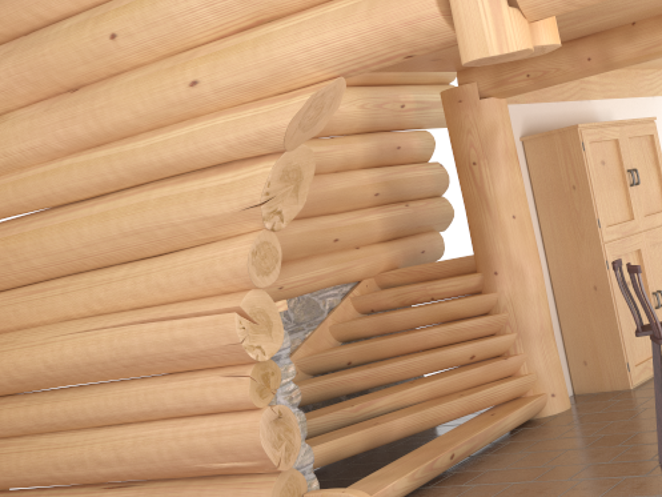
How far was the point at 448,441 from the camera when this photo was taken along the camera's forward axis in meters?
8.74

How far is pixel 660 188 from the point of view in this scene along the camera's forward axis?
11658 mm

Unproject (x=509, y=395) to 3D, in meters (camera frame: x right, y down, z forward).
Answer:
(1.48, 1.21, 9.72)

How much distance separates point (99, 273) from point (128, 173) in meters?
0.85

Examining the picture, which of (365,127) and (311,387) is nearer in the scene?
(311,387)

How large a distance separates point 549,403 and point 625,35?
3.14m

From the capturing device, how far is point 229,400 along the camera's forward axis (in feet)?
24.7

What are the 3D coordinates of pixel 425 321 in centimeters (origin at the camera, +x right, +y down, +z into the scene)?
(82, 63, 1014)

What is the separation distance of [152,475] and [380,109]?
14.3ft

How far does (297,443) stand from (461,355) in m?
2.58

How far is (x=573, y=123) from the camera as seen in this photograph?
11.6 metres

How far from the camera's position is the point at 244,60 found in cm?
711

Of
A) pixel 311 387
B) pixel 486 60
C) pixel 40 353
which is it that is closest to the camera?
pixel 486 60

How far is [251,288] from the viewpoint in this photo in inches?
297

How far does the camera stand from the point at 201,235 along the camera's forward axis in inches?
304

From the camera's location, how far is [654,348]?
7.50 meters

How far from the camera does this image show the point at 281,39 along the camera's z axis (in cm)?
693

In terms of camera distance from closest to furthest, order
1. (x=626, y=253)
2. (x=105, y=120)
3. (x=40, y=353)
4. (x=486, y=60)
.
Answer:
(x=486, y=60)
(x=105, y=120)
(x=40, y=353)
(x=626, y=253)

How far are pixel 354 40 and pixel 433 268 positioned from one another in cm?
417

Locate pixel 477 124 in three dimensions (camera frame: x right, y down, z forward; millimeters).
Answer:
(1251, -1058, 10000)

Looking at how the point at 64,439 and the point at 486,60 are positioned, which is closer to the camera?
the point at 486,60

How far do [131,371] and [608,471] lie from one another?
3.23m

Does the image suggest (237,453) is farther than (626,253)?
No
